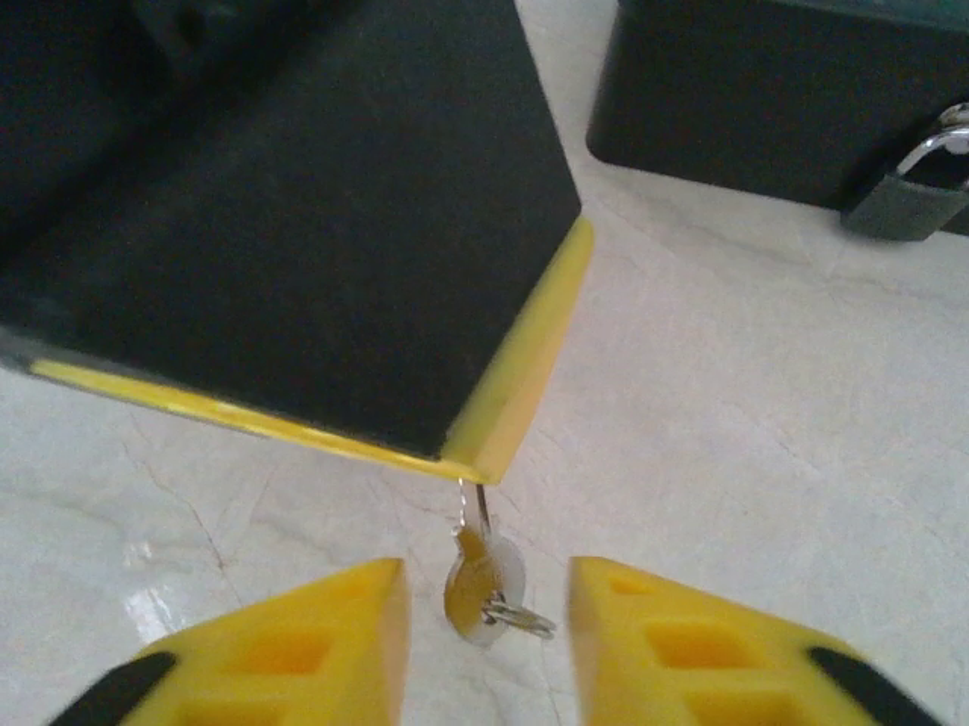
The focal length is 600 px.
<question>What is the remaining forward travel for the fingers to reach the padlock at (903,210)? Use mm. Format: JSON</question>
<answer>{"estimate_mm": 150}</answer>
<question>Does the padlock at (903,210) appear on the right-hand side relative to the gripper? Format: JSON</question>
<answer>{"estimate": true}</answer>
